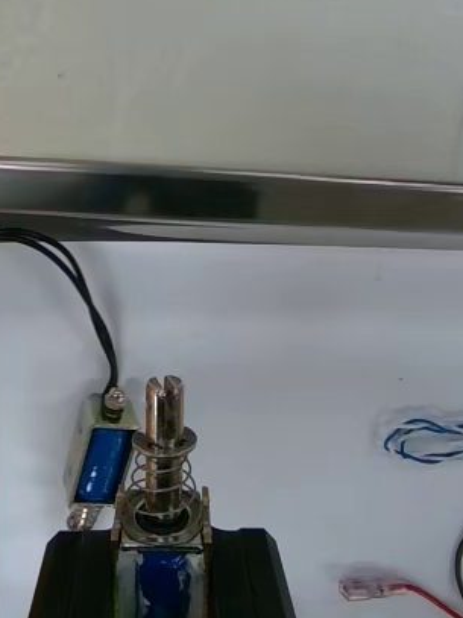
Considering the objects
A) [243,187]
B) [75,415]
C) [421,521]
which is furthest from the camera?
[421,521]

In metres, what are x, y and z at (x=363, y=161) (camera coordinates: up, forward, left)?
(0.041, 0.167, -0.036)

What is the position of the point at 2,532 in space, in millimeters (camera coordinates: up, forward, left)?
(-72, 189, 74)

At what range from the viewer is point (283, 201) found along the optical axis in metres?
0.135

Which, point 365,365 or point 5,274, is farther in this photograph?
point 365,365

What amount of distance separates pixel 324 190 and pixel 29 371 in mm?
97

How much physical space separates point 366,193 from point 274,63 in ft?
0.145

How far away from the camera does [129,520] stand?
3.98 inches

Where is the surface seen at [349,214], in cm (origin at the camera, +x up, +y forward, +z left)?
(2.2, 13.9, -2.7)

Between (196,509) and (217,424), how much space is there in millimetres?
85

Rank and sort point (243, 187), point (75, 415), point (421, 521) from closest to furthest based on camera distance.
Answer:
point (243, 187)
point (75, 415)
point (421, 521)

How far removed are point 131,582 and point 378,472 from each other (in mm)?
130

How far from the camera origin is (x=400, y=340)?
0.191 m

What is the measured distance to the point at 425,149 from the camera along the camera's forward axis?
0.170 metres

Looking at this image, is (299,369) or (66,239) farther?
(299,369)

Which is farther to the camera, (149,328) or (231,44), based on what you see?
(149,328)

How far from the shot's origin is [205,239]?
164mm

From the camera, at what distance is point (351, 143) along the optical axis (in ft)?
0.539

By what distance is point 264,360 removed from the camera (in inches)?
7.24

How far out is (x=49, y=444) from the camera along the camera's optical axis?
18.0 centimetres

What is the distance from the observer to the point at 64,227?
15.2 centimetres

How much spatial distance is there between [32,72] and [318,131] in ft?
0.250

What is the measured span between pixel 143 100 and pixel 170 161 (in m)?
0.017
